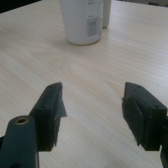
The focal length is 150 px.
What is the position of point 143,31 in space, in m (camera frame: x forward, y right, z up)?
(0.307, 0.118, 0.106)

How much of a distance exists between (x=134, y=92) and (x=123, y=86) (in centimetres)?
11.0

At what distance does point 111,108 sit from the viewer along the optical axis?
0.17 metres

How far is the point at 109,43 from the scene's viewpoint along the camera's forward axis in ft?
0.92

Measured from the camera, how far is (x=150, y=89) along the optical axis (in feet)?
0.62

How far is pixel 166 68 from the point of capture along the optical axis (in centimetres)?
21.7

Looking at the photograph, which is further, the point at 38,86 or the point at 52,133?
the point at 38,86

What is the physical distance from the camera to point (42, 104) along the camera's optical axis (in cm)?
7.4

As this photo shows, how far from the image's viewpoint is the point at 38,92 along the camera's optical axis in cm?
19.6

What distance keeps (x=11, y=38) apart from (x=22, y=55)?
3.44 inches

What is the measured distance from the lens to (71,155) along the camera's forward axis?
0.14m

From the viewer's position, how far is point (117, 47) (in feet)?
0.87

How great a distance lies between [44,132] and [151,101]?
5.4 cm

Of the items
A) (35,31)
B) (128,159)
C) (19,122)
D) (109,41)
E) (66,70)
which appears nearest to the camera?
(19,122)

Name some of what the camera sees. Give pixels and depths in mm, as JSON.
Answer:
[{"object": "cup", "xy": [82, 21], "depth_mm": 242}]

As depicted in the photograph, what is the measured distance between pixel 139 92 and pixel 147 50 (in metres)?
0.19

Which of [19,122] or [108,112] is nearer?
[19,122]

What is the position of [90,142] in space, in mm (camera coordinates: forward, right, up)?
(143, 6, -55)
